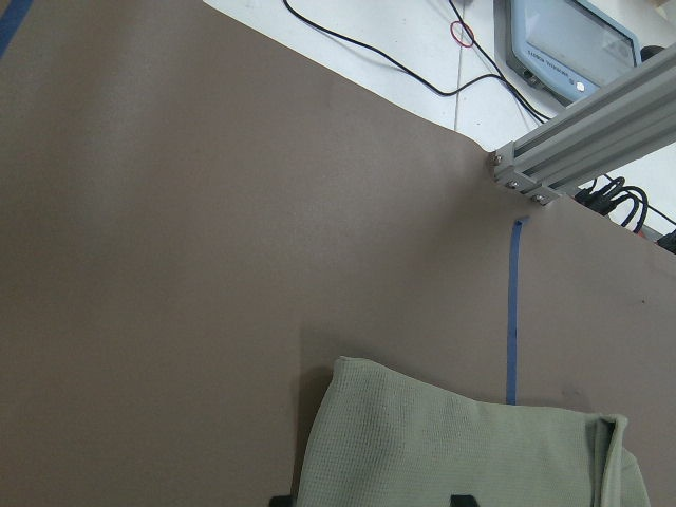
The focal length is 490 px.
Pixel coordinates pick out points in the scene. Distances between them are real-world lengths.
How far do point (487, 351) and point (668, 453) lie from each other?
229mm

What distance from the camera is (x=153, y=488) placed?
0.813 ft

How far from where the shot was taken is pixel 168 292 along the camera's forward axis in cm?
28.0

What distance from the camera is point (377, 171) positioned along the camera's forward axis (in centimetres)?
38.3

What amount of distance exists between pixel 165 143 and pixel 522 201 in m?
0.32

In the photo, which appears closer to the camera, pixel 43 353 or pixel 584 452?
pixel 43 353

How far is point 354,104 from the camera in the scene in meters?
0.39

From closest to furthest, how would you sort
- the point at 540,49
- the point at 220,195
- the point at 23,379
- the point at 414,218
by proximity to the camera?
1. the point at 23,379
2. the point at 220,195
3. the point at 414,218
4. the point at 540,49

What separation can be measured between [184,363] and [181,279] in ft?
0.16

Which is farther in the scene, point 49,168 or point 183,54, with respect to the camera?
point 183,54

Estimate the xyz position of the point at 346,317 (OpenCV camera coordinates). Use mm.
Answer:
(6, 41, 333)

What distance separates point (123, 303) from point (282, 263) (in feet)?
0.33

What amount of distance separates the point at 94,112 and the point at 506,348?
338mm

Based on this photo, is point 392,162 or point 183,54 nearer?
point 183,54

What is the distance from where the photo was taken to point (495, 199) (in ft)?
1.44

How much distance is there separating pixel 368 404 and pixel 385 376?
0.02 meters

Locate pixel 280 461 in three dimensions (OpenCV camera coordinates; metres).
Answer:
(-0.033, 0.118, 0.283)

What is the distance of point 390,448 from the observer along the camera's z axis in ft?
1.04

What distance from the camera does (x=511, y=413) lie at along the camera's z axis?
1.227 ft

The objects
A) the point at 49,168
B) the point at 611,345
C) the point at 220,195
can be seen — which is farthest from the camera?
the point at 611,345

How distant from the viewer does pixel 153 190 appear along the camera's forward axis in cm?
29.4

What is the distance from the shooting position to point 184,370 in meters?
0.27

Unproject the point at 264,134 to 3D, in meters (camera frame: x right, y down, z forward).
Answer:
(-0.052, -0.085, 0.343)
